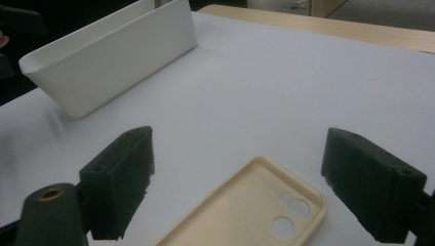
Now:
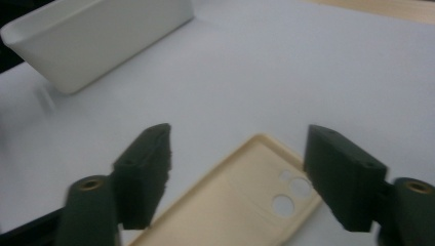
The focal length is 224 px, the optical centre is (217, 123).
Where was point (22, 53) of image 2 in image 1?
[37, 81]
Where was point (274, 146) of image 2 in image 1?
[274, 168]
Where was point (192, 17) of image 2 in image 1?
[195, 45]
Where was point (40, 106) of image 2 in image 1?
[50, 129]
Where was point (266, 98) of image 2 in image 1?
[266, 122]
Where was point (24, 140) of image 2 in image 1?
[32, 163]
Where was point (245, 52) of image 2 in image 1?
[246, 78]
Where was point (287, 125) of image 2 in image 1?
[287, 148]
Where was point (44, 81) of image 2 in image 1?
[55, 105]
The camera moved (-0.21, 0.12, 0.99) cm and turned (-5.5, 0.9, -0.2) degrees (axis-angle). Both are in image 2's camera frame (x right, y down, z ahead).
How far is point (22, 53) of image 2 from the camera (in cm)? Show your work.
Same point in image 1: (37, 81)
Lens distortion: small
Corrected for the turn = (37, 81) rotated by (5.5, -0.9, 0.2) degrees = (27, 57)
Parallax in x = 27 − 22 = 5 px, too small to triangulate
Depth ≈ 27.6 cm
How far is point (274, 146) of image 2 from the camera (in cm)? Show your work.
Same point in image 1: (274, 168)
Lens distortion: small
Corrected for the turn = (274, 168) rotated by (5.5, -0.9, 0.2) degrees = (269, 146)
Parallax in x = 269 − 274 = -5 px, too small to triangulate
Depth ≈ 20.5 cm
